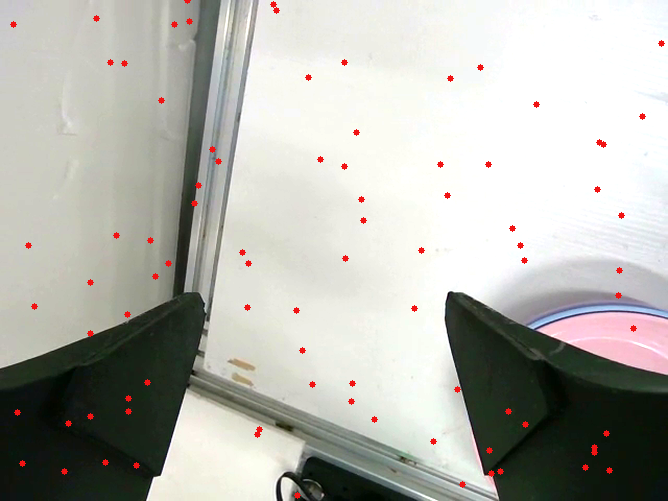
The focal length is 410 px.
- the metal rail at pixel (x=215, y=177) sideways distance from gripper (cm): left: 11.3
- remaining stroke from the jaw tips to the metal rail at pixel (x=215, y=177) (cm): 23.2
